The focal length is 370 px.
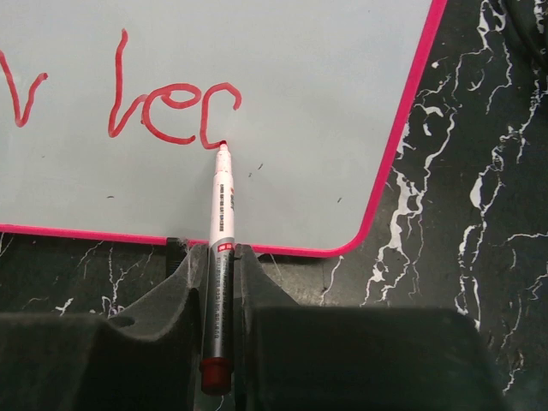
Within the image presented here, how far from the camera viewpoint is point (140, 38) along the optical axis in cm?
17.1

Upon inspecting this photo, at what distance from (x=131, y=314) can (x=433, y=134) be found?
0.304 meters

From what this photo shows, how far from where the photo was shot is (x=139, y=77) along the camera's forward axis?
181 millimetres

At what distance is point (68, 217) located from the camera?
22.5 cm

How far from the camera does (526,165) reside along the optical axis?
12.62 inches

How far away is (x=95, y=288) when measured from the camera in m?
0.249

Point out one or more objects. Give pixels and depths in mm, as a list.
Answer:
- red marker [223, 193]: 166 mm
- whiteboard [324, 77]: 185 mm

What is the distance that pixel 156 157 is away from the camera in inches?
8.10

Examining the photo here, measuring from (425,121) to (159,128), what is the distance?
22.8 centimetres

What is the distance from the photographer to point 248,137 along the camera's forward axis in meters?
0.201

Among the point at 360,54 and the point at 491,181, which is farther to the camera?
the point at 491,181

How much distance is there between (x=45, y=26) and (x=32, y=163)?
3.10 inches

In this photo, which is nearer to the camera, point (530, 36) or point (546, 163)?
point (546, 163)

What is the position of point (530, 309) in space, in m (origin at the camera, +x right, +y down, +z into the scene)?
(0.186, 0.076, 0.283)

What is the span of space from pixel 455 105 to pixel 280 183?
0.203 metres

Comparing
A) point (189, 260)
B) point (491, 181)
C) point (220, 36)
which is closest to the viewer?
point (189, 260)

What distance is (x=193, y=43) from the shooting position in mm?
173

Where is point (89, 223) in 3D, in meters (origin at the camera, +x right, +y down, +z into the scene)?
(-0.119, 0.012, 0.229)
